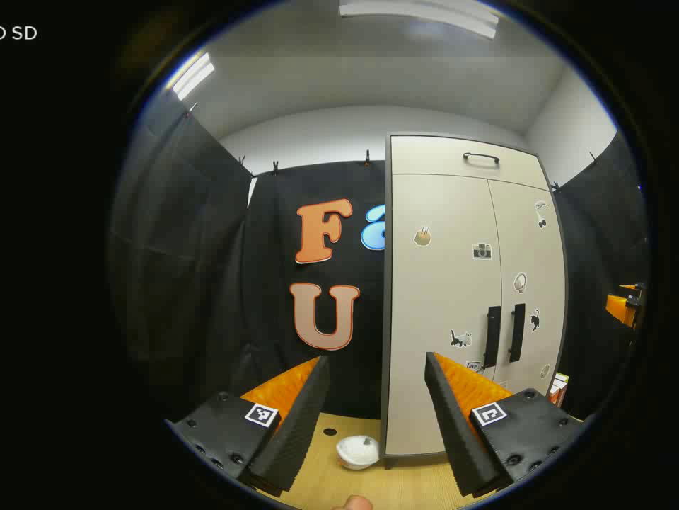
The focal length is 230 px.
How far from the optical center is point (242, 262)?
3.912 ft

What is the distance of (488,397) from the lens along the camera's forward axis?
0.232ft

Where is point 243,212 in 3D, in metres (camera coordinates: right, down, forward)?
(-0.603, -0.292, 1.294)

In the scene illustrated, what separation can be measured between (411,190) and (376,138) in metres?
1.645

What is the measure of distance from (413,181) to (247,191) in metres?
1.180

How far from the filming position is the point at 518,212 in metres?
0.407

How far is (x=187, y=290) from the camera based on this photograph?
870 mm

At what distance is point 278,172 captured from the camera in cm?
129.1

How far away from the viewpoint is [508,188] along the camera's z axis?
0.418 meters

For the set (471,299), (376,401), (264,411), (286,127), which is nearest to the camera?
(264,411)

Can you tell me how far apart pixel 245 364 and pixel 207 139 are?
1.380 m

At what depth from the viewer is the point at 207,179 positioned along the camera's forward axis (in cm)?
99.9

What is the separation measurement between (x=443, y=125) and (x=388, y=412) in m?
2.426

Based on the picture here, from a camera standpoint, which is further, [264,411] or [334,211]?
[334,211]

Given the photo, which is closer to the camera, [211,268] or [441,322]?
[441,322]

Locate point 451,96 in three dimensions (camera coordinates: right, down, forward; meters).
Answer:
(0.989, -1.771, 1.456)

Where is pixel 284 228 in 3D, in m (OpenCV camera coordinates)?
(-0.294, -0.159, 1.170)

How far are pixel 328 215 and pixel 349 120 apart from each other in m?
1.511

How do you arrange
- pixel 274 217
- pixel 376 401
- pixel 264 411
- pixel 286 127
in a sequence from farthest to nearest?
pixel 286 127 > pixel 274 217 > pixel 376 401 > pixel 264 411

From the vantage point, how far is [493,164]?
0.446m

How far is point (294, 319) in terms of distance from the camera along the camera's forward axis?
106.3 centimetres

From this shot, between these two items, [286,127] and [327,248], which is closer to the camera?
[327,248]

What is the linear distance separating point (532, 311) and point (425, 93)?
89.29 inches
